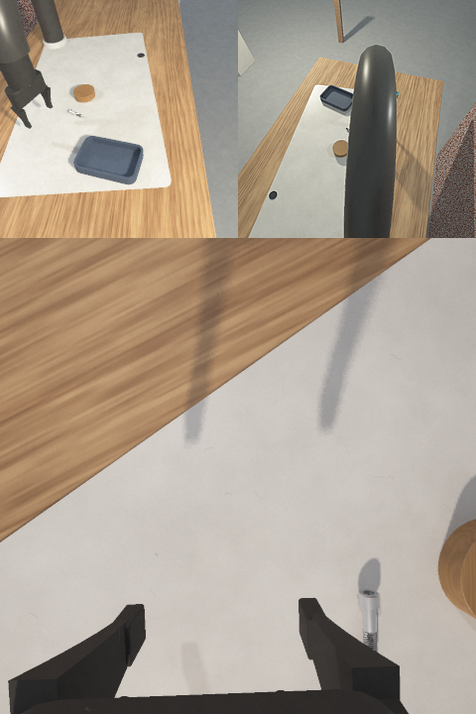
The range from the camera to the bolt near (x=369, y=616) is 0.188m.
The range from the camera to the surface at (x=384, y=601) is 0.198m.
The range from the camera to the surface at (x=31, y=535) is 0.190m.
The range from the camera to the surface at (x=88, y=273) is 0.190m.
The range from the camera to the surface at (x=141, y=272) is 0.190m.
